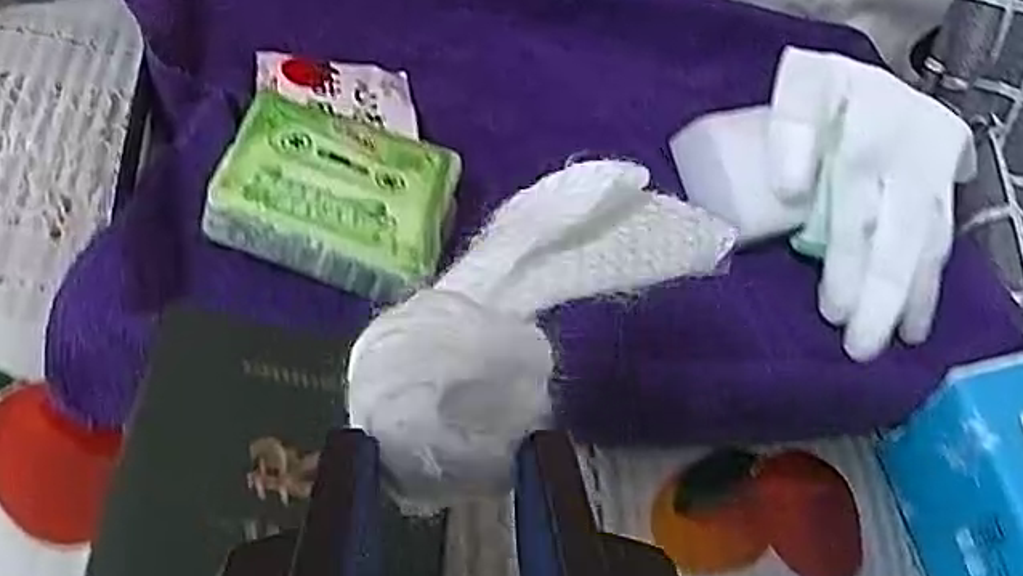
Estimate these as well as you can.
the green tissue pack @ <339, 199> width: 7.4 centimeters
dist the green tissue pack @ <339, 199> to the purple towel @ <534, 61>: 15.3 centimeters
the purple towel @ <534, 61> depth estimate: 42.7 centimeters
